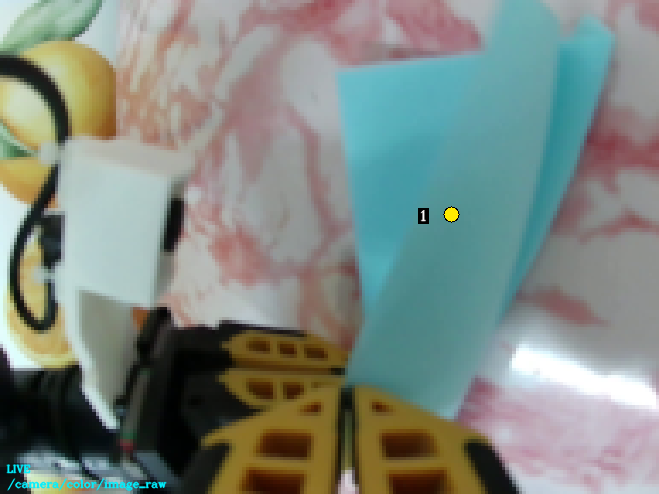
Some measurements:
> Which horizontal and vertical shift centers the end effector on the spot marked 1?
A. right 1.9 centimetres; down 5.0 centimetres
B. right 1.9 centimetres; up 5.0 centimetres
B. right 1.9 centimetres; up 5.0 centimetres
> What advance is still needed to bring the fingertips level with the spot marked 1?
1.3 centimetres.
